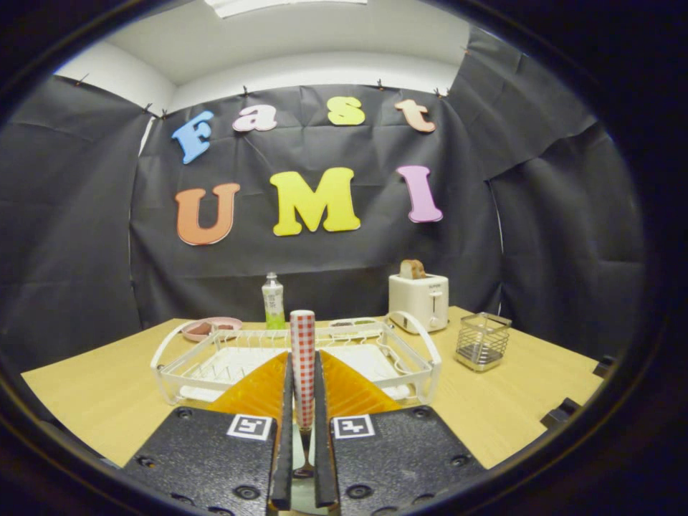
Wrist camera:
Query: how far apart the bottle at pixel (273, 301) and the white toaster at pixel (418, 301)
(A) 0.416 m
(B) 0.201 m
Result: A
Query: Report the depth value at the point at (474, 263).
(A) 0.982 m
(B) 0.360 m
(C) 0.595 m
(D) 0.218 m
Result: A
Query: Find the depth of the point at (375, 358).
(A) 0.448 m
(B) 1.295 m
(C) 0.264 m
(D) 0.762 m
Result: A
Query: Report the depth value at the bottle at pixel (273, 301).
(A) 0.640 m
(B) 0.936 m
(C) 0.438 m
Result: A
